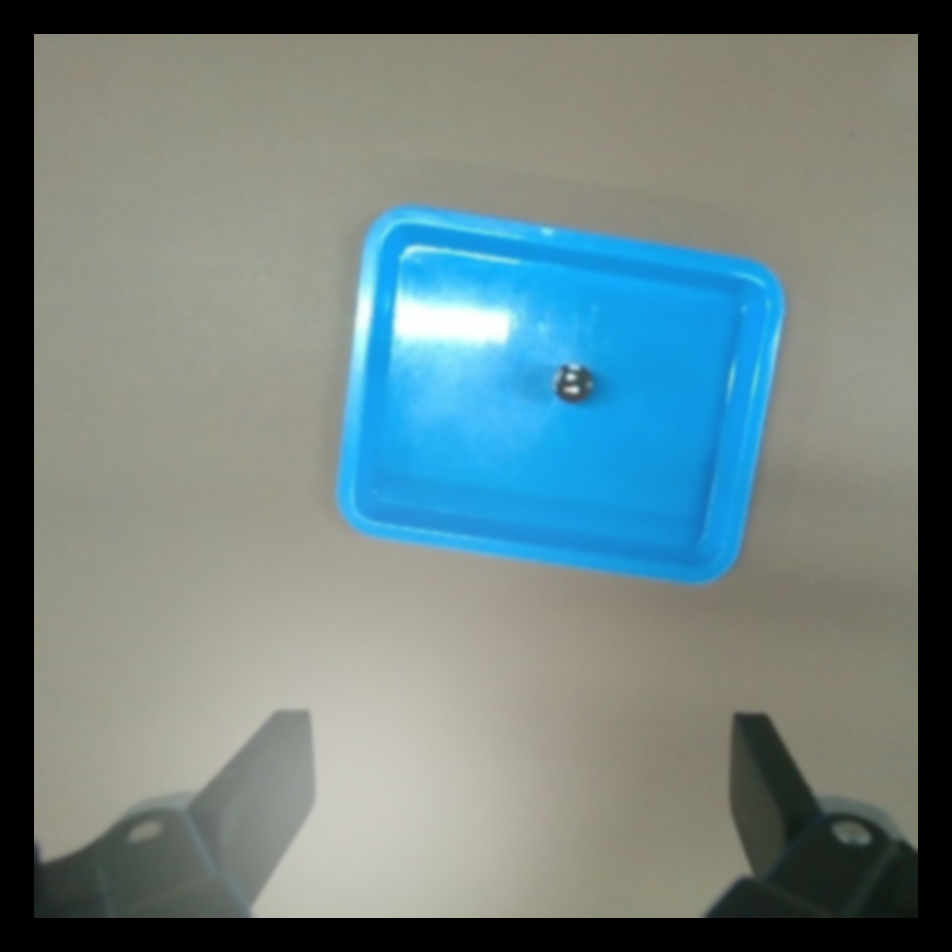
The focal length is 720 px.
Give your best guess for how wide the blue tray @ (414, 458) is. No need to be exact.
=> about 13 inches
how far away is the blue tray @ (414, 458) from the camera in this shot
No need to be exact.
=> about 24 inches
